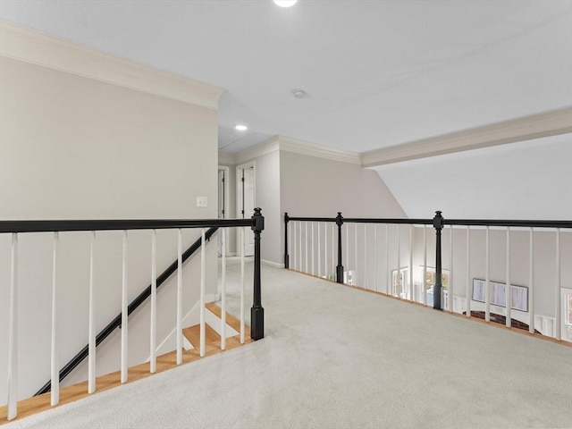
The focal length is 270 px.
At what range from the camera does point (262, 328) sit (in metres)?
1.93

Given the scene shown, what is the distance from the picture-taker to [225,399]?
1287 millimetres

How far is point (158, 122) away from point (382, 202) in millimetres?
5520

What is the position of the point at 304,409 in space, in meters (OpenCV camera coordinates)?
(0.08, 0.90, 1.23)

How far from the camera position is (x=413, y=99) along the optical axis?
3.22 m

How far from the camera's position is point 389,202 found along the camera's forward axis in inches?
275

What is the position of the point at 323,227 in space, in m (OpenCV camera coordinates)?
(0.74, 0.25, 5.18)

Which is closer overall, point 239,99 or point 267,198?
point 239,99

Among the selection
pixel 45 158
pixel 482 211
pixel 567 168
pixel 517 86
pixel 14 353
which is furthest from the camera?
pixel 482 211

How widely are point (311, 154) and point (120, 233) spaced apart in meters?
3.64

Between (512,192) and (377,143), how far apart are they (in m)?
2.76

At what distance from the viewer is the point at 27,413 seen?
1.17m

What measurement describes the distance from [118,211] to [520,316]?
8.76 meters

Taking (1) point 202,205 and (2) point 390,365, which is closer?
(2) point 390,365

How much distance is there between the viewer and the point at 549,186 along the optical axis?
459cm

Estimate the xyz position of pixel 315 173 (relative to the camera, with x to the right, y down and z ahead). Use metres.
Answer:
(0.57, -0.80, 5.22)

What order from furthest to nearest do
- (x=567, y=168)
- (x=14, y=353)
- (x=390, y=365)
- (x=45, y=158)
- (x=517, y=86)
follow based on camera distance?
(x=567, y=168), (x=517, y=86), (x=45, y=158), (x=390, y=365), (x=14, y=353)

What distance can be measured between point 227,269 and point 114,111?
9.58 feet

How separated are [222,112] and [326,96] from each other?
4.64ft

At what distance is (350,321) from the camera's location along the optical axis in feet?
7.40

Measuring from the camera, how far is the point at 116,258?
7.97ft

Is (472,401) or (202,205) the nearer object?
(472,401)

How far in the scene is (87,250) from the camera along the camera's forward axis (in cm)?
229
